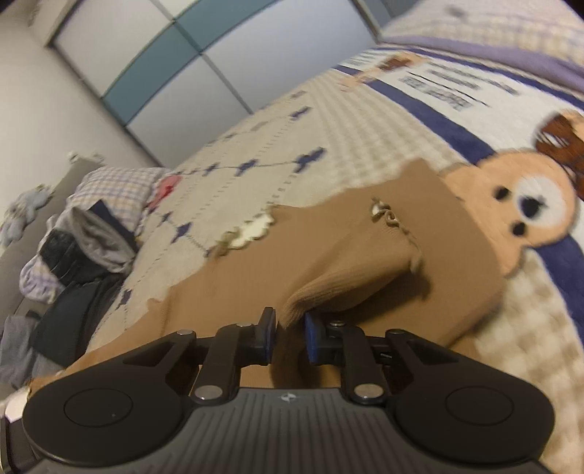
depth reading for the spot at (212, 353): 2.9 inches
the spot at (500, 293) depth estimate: 4.4 inches
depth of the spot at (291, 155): 18.7 inches
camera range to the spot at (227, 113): 58.0 inches
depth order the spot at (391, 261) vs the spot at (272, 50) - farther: The spot at (272, 50)
